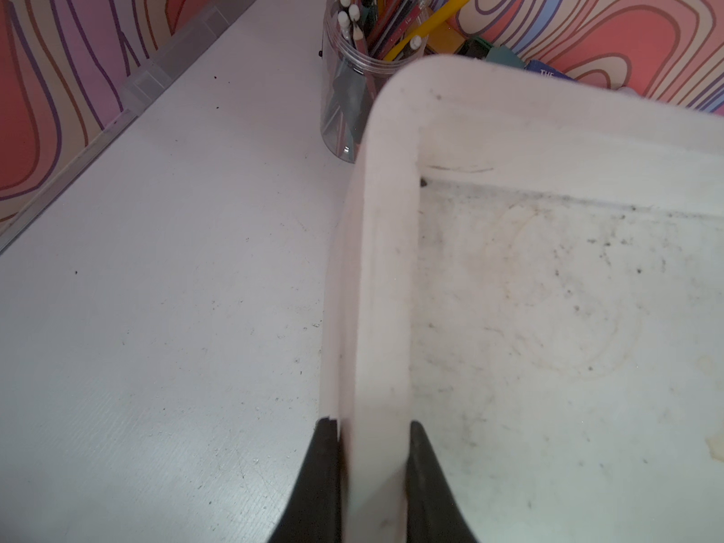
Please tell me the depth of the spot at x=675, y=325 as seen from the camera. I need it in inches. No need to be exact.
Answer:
5 inches
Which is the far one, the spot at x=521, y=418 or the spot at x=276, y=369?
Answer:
the spot at x=276, y=369
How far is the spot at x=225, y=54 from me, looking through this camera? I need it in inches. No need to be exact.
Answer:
14 inches
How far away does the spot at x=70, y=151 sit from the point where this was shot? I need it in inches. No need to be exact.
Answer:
14 inches
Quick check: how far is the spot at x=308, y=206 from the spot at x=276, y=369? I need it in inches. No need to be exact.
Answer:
7 inches
